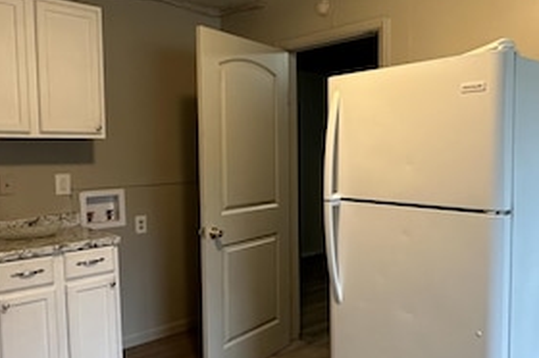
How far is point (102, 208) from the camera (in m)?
3.23
